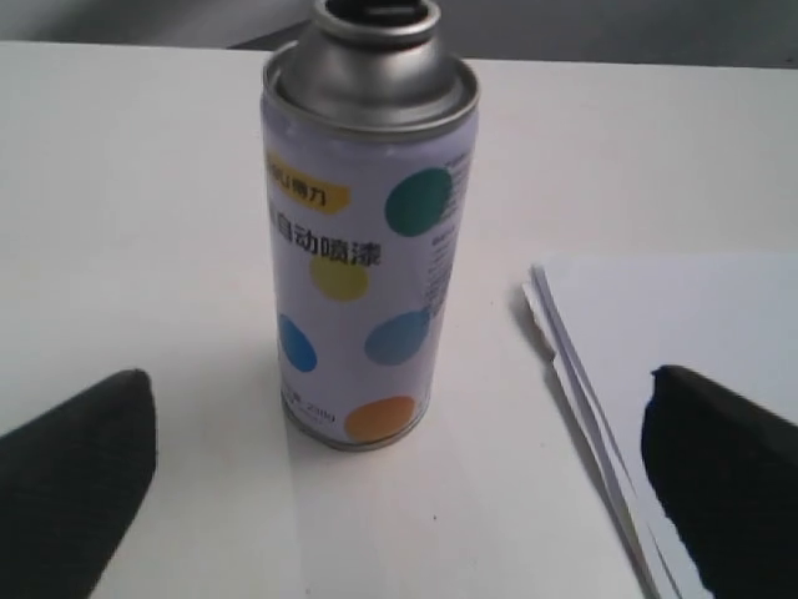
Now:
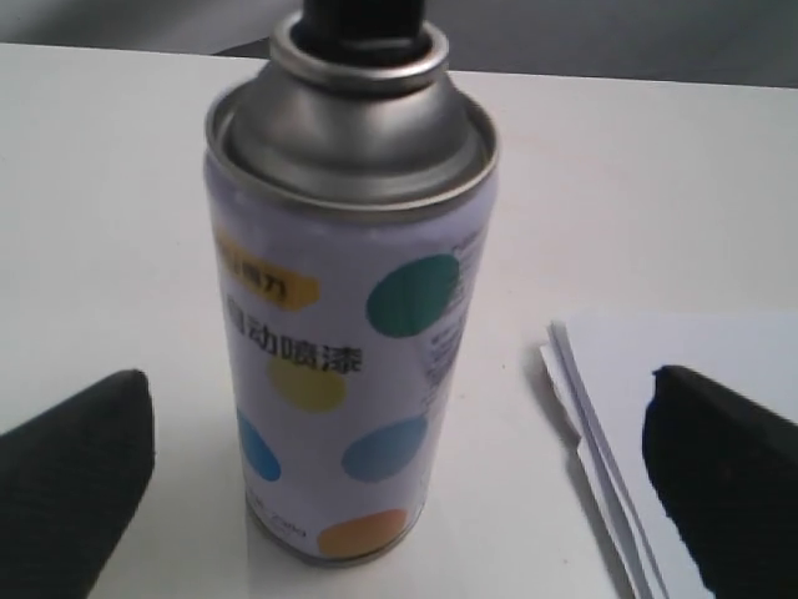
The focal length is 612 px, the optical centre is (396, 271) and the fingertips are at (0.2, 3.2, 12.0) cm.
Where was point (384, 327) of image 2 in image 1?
[397, 227]
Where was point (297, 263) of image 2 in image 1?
[334, 176]
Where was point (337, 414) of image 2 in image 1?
[362, 303]
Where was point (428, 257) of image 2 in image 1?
[428, 170]
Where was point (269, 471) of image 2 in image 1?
[307, 362]
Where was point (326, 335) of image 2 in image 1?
[354, 233]
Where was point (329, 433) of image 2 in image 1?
[356, 320]
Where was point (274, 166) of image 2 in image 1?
[316, 103]
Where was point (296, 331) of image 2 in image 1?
[333, 232]
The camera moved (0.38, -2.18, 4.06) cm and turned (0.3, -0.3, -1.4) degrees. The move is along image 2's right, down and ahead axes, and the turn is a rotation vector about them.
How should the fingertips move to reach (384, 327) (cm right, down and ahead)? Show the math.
Same point in image 1: (397, 227)
Lens distortion: small
With the camera's turn undone = (397, 227) rotated by (-0.3, 0.3, 1.4) degrees = (401, 230)
Shift in y = 230 − 327 = -97 px
Pixels from centre = 230 − 271 = -41 px
Depth = (focal length × move down − pixels from centre × move ahead) / shift = (612 × (-2.18) − (-41) × 4.06) / (-97) = (-1334.16 − (-166.46)) / (-97) = -1167.7 / (-97) = 12.0 cm
Right of the camera = (x − centre x) × depth / focal length = (384 − 396) × 12.0 / 612 = -0.2 cm
Down from the camera = (y − centre y) × depth / focal length = (327 − 271) × 12.0 / 612 = 1.1 cm
Offset = (right, down, depth) − fingertips = (-0.2, 1.1, 12.0) − (0.2, 3.2, 12.0) = (-0.4, -2.1, 0.0) cm
Would the fingertips close on that exact spot? no
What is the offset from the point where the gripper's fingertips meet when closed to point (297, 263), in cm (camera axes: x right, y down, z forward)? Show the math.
Same point in image 1: (334, 176)
Lens distortion: small
With the camera's turn undone = (334, 176) rotated by (-0.3, 0.3, 1.4) degrees = (340, 178)
Shift in y = 178 − 263 = -85 px
Pixels from centre = 178 − 271 = -93 px
Depth = (focal length × move down − pixels from centre × move ahead) / shift = (612 × (-2.18) − (-93) × 4.06) / (-85) = (-1334.16 − (-377.58)) / (-85) = -956.58 / (-85) = 11.3 cm
Right of the camera = (x − centre x) × depth / focal length = (297 − 396) × 11.3 / 612 = -1.8 cm
Down from the camera = (y − centre y) × depth / focal length = (263 − 271) × 11.3 / 612 = -0.1 cm
Offset = (right, down, depth) − fingertips = (-1.8, -0.1, 11.3) − (0.2, 3.2, 12.0) = (-2.0, -3.3, -0.7) cm
Would the fingertips close on that exact spot? no
